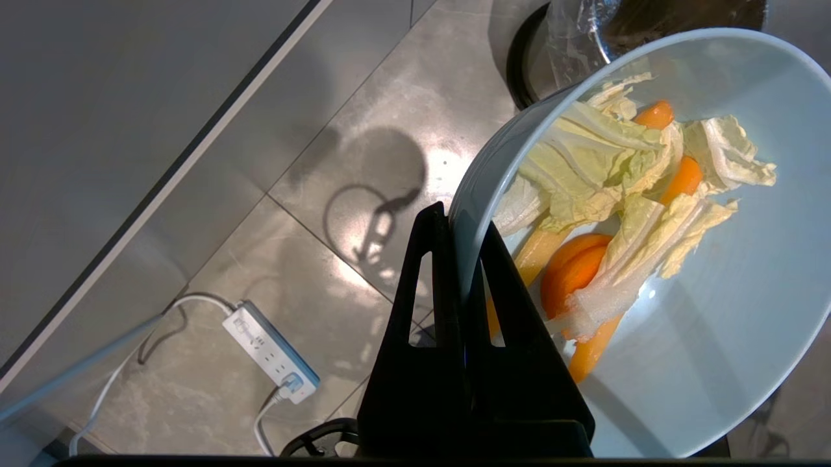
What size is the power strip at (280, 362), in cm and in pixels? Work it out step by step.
Real span ≈ 20.9 cm
Edges: (235, 311), (309, 394)
Span in the image = √((309 − 235)² + (394 − 311)²) = 111 px
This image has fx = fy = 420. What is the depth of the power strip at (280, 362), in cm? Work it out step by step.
Distance = focal length × real span ÷ span in the image = 420 × 20.9 ÷ 111 = 79.1 cm
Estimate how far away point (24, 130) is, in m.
0.174
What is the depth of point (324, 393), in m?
0.835
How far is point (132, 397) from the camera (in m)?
0.820
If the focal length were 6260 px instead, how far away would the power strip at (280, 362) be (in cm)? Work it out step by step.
Distance = focal length × real span ÷ span in the image = 6260 × 20.9 ÷ 111 = 1178.7 cm
